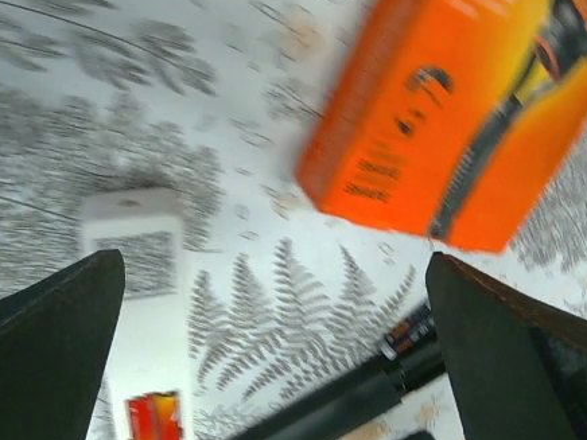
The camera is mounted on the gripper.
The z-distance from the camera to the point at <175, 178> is 8 inches.
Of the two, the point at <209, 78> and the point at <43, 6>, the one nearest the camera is the point at <43, 6>.
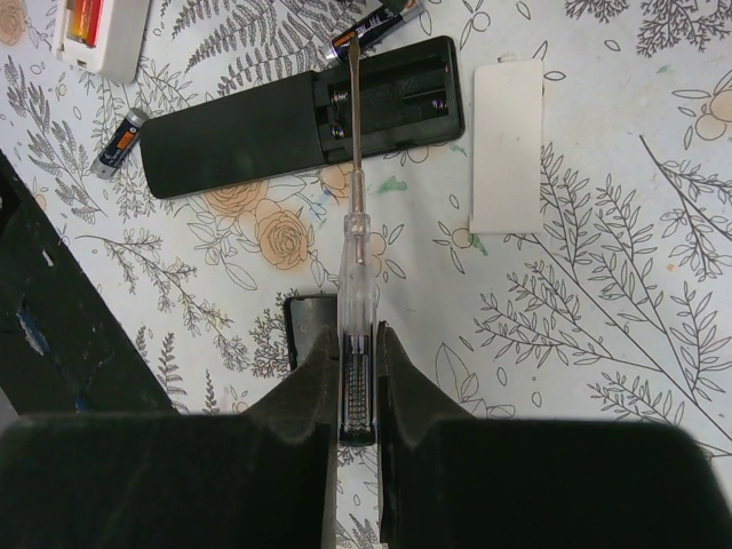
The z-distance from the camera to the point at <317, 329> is 8 inches.
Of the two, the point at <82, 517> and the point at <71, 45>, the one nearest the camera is the point at <82, 517>.
